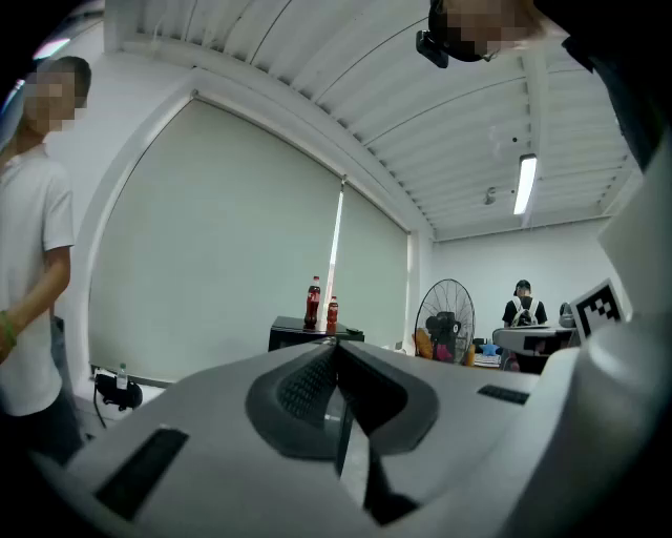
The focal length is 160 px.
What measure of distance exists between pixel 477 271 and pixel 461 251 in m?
0.547

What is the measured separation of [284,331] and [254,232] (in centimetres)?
76.8

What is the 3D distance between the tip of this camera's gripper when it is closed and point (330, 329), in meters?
0.623

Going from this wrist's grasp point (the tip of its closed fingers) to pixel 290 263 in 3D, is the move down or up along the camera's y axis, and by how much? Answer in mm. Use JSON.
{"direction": "up", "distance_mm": 78}

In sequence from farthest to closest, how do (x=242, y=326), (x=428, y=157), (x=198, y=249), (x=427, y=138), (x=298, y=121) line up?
1. (x=428, y=157)
2. (x=427, y=138)
3. (x=298, y=121)
4. (x=242, y=326)
5. (x=198, y=249)

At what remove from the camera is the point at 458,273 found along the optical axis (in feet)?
9.361

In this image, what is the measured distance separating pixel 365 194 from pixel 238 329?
1.964 meters

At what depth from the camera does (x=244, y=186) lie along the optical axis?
96.3cm

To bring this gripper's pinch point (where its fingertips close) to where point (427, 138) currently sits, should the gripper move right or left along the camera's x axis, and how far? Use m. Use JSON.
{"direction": "right", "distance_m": 0.975}

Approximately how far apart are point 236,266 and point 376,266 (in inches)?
60.70

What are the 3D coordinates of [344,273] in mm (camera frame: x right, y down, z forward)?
(86, 73, 1566)

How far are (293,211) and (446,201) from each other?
2481mm

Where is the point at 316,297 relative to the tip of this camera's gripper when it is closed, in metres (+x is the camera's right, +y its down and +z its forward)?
(-0.101, 0.095, 0.622)

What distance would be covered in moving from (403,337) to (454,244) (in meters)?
2.361

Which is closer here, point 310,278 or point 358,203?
point 310,278

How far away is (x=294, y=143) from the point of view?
1.224 m

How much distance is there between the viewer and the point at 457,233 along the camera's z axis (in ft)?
9.545

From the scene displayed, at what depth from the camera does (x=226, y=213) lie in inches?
34.79

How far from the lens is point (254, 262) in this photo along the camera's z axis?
1002mm

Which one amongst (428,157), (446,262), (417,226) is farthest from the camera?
(446,262)

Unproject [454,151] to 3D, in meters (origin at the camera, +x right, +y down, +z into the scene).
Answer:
(1.366, -1.332, 1.331)

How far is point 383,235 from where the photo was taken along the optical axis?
7.069 feet

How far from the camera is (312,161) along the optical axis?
1394 mm

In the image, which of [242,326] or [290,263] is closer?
[242,326]

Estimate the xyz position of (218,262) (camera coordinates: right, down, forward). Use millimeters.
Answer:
(-728, -27, 847)

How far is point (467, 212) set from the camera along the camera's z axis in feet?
7.669

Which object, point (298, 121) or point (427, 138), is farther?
point (427, 138)
